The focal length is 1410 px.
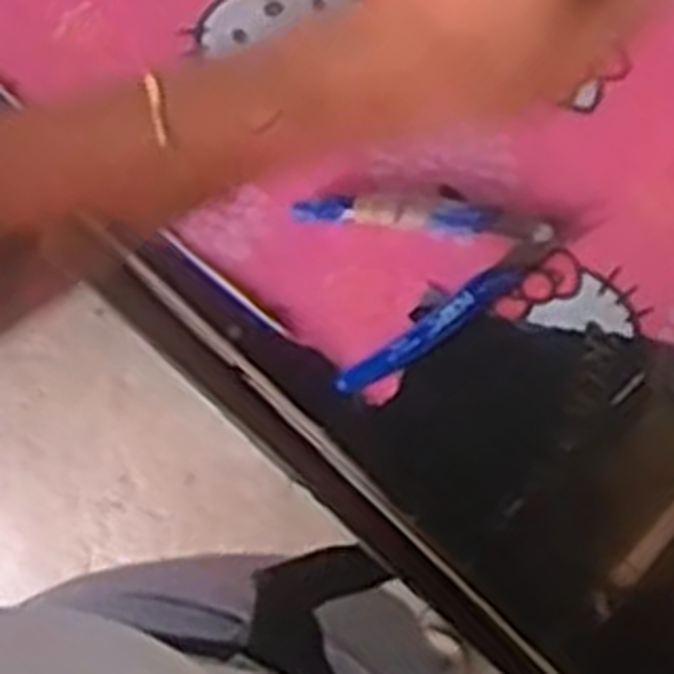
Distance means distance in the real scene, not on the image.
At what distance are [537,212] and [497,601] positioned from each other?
172 mm

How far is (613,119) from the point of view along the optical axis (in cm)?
63.0

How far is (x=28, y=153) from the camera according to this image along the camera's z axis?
442 millimetres

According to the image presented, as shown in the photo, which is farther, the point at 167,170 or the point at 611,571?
the point at 611,571

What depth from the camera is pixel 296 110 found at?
43.8cm

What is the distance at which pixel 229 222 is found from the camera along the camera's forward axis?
62.2 centimetres

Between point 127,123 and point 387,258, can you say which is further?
point 387,258

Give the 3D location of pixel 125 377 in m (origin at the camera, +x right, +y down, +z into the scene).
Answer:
(-0.219, 0.041, 1.528)

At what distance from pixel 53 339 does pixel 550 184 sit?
0.993m

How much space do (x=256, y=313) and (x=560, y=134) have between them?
0.159 meters

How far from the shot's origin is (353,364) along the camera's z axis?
608 mm

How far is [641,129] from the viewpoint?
2.062 feet

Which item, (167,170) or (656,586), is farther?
(656,586)

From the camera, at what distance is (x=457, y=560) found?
59.1 centimetres

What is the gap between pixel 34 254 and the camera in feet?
1.470

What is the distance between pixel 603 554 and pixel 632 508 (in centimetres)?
2.4

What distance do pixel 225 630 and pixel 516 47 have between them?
26.4cm

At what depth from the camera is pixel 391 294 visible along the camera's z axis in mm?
618

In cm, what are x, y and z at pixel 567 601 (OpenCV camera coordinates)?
(9.5, 10.9, 58.1)

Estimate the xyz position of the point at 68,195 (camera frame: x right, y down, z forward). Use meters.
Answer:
(-0.081, -0.044, 0.443)

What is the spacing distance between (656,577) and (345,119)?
0.256 metres
